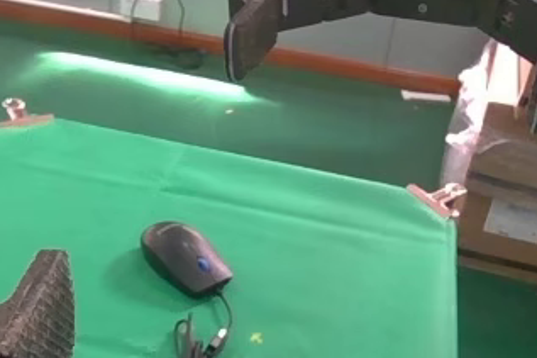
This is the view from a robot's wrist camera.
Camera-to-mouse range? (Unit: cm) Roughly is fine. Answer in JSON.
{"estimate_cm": 74}

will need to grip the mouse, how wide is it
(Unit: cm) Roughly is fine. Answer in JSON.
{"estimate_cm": 6}

